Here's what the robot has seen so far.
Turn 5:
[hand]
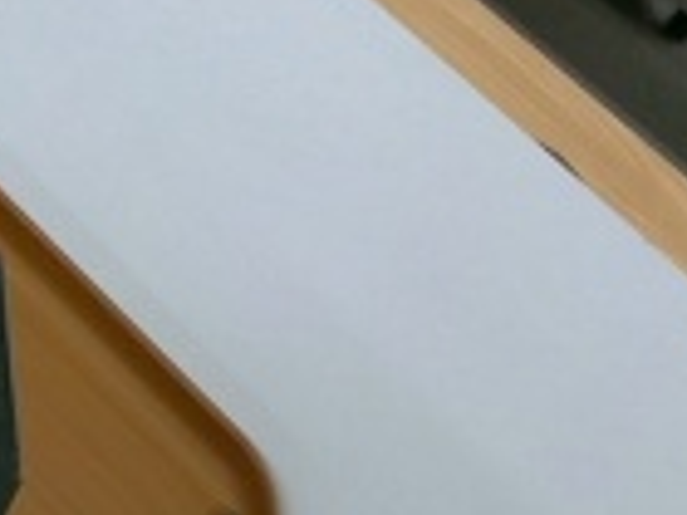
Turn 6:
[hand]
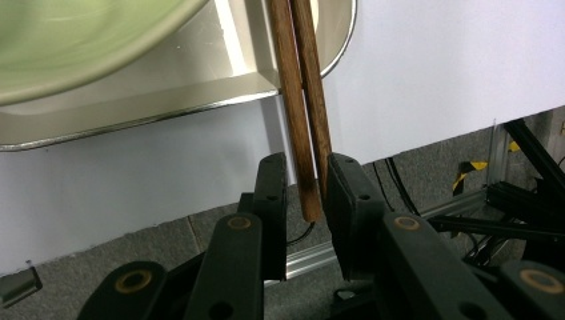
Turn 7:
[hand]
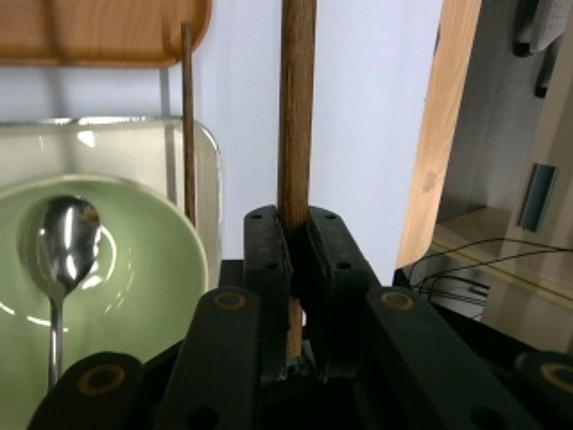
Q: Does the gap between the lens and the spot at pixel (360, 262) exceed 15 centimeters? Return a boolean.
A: False
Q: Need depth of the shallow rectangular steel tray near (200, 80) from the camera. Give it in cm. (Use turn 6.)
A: 11.6
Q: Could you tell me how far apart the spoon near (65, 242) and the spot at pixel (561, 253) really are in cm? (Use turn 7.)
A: 139.7
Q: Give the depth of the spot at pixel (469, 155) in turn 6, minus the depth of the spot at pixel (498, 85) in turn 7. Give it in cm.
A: -61.3
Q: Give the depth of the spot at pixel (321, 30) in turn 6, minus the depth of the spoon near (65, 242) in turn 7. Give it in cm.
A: -6.0
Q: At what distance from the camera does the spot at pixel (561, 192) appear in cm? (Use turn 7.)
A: 120.8
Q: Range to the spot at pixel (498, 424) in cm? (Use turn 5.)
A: 35.8
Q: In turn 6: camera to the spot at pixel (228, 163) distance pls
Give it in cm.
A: 13.2
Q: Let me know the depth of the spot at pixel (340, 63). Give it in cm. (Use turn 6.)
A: 13.3
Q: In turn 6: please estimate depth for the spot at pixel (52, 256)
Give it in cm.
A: 12.0
